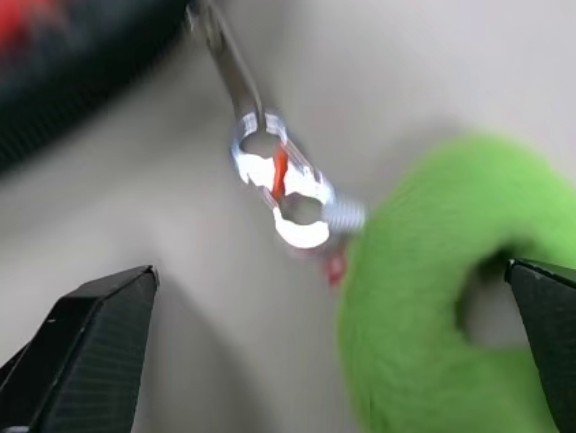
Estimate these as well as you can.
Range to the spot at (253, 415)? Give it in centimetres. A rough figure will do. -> Depth: 10 centimetres.
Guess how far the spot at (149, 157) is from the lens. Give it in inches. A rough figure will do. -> The depth is 4 inches.
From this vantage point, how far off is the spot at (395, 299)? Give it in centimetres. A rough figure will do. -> Its depth is about 9 centimetres.
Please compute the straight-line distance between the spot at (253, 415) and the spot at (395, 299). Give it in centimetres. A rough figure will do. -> I get 3 centimetres.
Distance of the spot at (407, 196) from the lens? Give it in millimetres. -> It's 103 millimetres away.
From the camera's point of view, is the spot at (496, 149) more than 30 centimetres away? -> No
